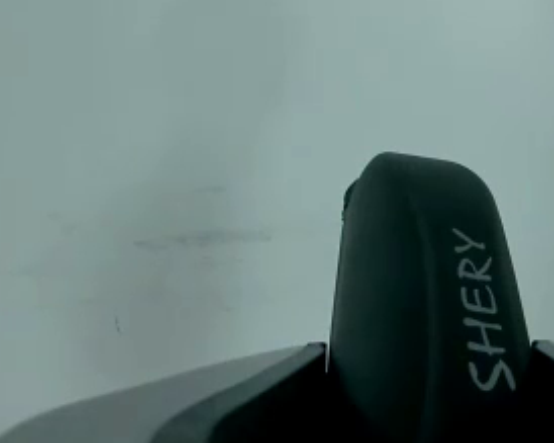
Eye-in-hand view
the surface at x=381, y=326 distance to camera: 0.10 m
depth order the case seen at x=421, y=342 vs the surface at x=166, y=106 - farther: the surface at x=166, y=106
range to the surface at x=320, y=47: 0.46 m
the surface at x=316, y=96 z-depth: 0.47 m
